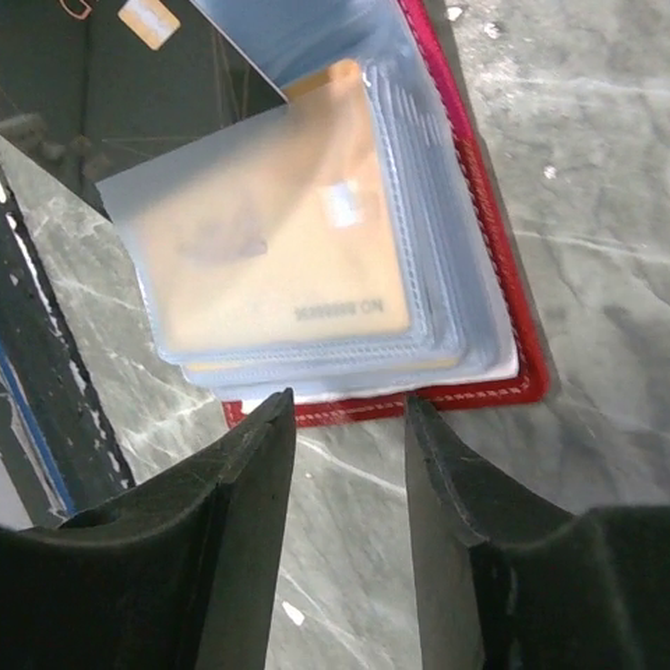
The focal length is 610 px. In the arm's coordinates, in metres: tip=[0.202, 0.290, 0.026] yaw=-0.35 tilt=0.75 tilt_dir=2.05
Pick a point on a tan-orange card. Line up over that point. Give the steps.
Tan-orange card: at (285, 237)
Spot straight below the gripper: (359, 399)
Error right in the image ≈ -0.012 m
Error up in the image ≈ 0.042 m
Image right, in the arm's axes = (cos(yaw), sin(yaw)) = (cos(-0.35), sin(-0.35)) = (0.939, -0.343)
Image up, in the arm's axes = (-sin(yaw), cos(yaw)) = (0.343, 0.939)
Move = error right × image right + error up × image up = -0.012 × (0.939, -0.343) + 0.042 × (0.343, 0.939) = (0.003, 0.044) m
Target = tip + move = (0.202, 0.290) + (0.003, 0.044) = (0.205, 0.334) m
Length of the move = √(0.003² + 0.044²) = 0.044 m
Lined up before moving (within 0.02 m)? 0.044 ≥ 0.02, so no
